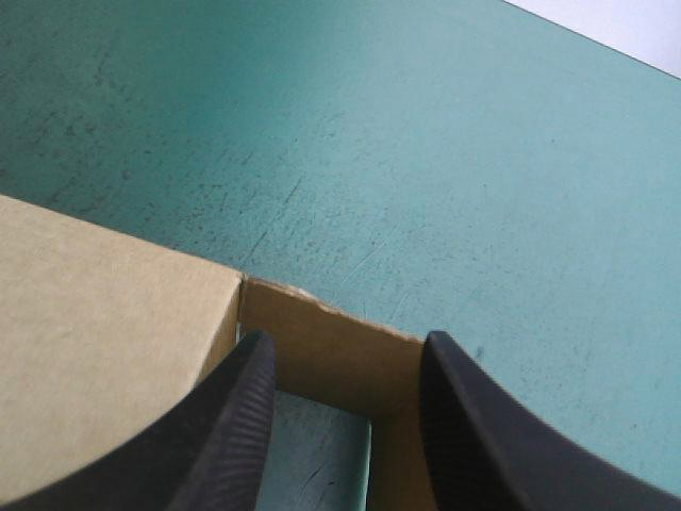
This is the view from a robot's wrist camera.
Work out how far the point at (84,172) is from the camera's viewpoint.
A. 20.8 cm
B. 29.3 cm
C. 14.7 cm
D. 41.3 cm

D

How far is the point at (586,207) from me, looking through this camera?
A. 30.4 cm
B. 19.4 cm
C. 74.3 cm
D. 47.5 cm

D

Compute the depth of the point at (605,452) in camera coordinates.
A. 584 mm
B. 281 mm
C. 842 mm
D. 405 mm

D

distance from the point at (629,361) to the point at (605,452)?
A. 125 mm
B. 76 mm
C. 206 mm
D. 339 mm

B

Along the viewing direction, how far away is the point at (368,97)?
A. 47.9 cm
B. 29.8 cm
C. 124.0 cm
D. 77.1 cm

A

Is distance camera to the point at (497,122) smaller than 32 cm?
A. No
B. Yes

A

